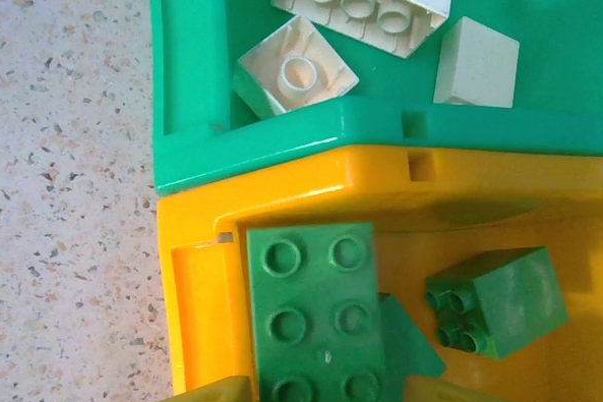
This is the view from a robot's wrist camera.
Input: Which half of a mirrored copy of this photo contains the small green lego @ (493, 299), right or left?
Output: Left.
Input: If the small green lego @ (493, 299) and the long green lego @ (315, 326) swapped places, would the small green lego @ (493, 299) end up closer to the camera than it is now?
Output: Yes.
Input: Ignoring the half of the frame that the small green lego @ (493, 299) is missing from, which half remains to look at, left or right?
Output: Right.
